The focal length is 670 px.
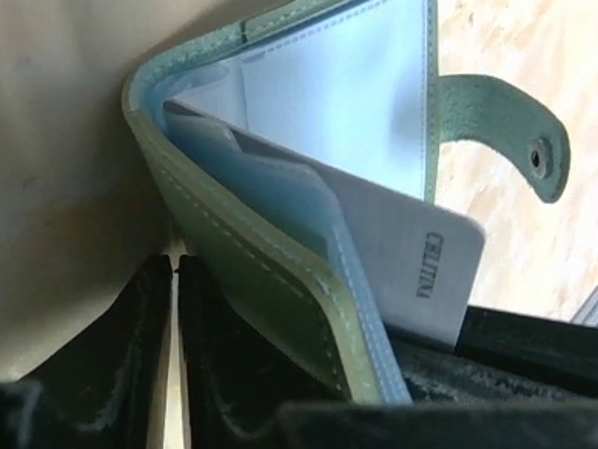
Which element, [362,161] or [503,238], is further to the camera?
[503,238]

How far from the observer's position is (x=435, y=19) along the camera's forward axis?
181mm

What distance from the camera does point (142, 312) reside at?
0.105 metres

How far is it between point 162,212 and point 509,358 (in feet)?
0.245

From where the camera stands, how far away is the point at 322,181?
112 mm

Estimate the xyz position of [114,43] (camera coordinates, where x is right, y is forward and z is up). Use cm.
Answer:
(-3.5, 12.3, 3.5)

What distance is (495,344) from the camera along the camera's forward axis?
0.118 metres

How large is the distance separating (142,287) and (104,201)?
25 millimetres

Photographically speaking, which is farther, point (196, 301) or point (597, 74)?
point (597, 74)

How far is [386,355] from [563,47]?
0.269 m

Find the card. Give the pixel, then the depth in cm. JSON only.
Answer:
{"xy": [416, 258], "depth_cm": 11.2}

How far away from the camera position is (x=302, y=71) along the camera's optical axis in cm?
15.5

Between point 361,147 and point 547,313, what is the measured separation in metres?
0.324

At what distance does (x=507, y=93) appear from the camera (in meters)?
0.197

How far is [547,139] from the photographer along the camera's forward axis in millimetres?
190

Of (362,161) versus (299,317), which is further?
(362,161)

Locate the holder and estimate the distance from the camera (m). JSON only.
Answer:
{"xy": [247, 232], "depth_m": 0.108}

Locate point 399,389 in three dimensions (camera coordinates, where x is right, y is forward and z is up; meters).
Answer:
(0.014, 0.105, -0.024)

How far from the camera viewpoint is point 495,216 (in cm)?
32.5
